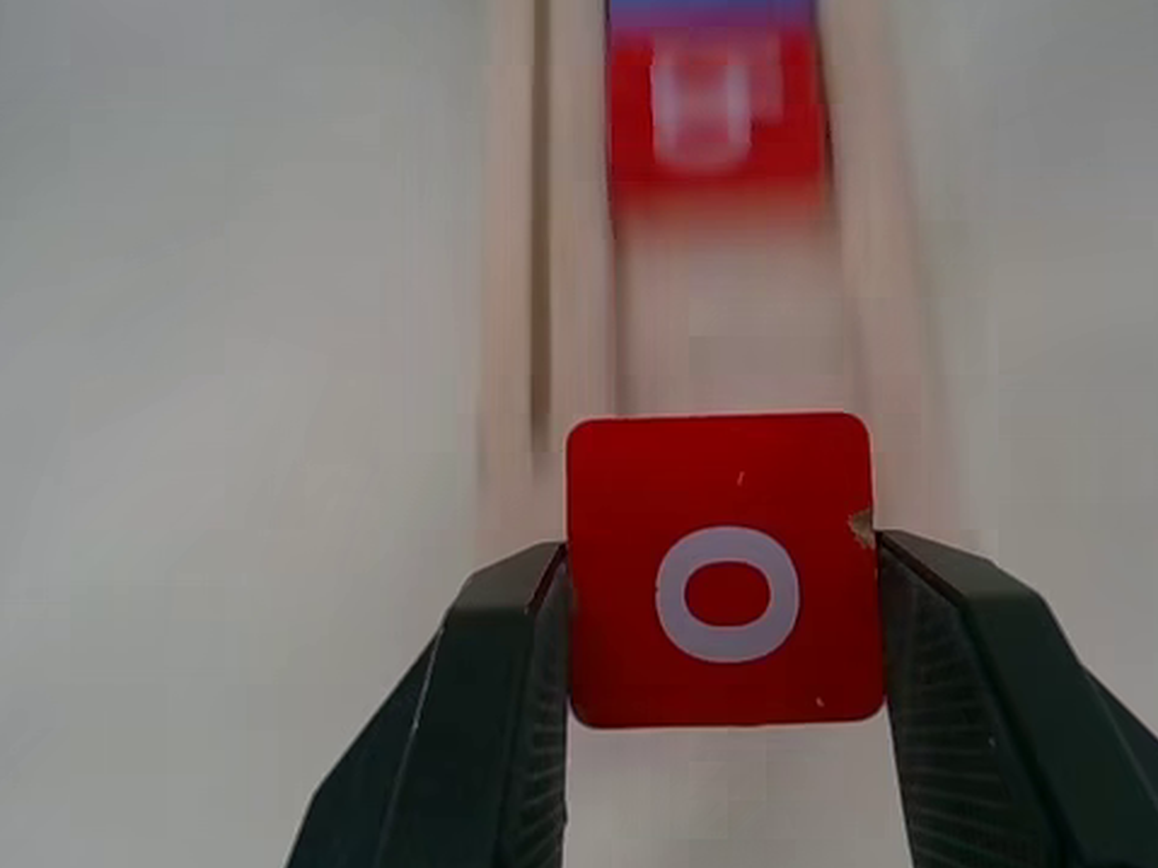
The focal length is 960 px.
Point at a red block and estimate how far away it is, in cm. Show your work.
Position in the image: (719, 533)
Endpoints: (719, 416), (728, 723)
Size in pixels = √((728 - 719)² + (723 - 416)²) = 307 px
True size ≈ 3.2 cm
Distance = focal length · true size / size in pixels = 960 · 3.2 / 307 = 10.0 cm
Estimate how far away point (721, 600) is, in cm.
9.7
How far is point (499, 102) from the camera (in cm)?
16.2
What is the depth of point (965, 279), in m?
0.154
